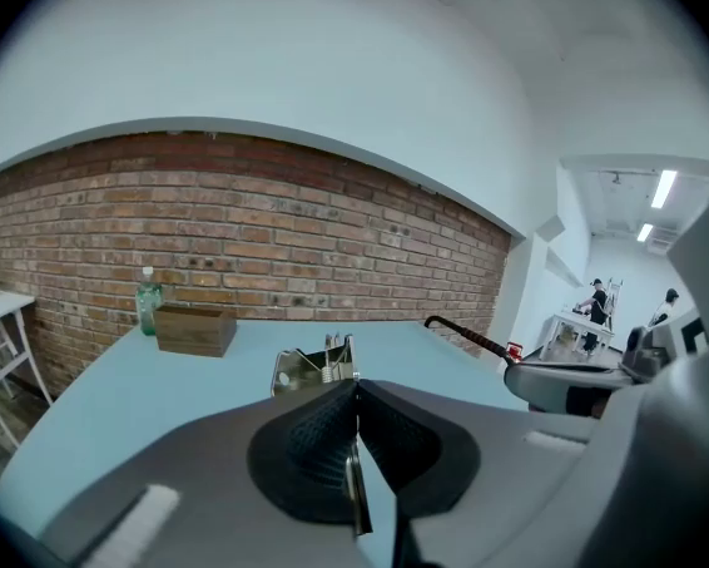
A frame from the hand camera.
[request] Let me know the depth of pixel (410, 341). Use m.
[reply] Pixel (410, 341) sits about 0.710m away.
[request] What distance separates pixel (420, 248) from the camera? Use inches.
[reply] 34.4in.
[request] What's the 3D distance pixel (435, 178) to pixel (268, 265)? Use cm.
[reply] About 72.5cm, straight-line.
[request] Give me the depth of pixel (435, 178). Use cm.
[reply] Depth: 66.8cm.
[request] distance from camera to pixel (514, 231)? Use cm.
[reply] Estimated at 102.5cm.
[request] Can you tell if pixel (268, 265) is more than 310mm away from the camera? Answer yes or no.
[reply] yes
